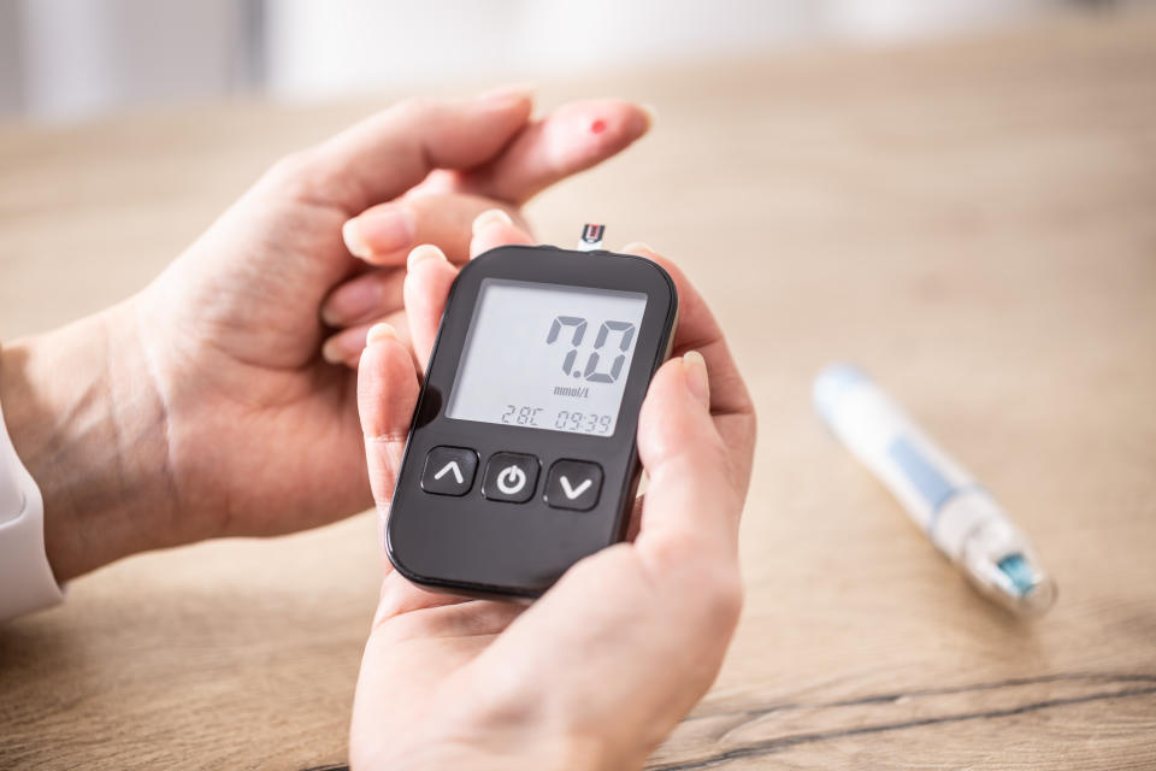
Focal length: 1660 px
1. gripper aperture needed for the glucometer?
around 5.3 centimeters
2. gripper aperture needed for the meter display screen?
around 4.4 centimeters
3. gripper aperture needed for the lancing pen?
around 1.9 centimeters
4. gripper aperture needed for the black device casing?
around 5.3 centimeters
